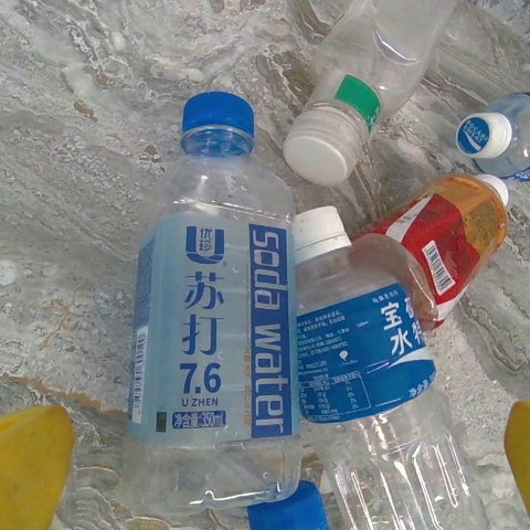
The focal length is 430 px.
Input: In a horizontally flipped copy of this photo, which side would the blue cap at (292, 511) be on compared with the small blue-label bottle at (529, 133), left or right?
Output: right
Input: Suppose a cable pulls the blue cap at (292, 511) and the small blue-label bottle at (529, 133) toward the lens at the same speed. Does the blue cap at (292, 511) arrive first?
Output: yes
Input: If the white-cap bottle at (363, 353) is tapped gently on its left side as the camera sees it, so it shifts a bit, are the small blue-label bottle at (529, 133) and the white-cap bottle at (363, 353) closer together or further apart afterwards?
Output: closer together
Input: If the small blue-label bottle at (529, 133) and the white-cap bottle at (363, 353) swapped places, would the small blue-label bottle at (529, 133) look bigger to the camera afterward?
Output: yes
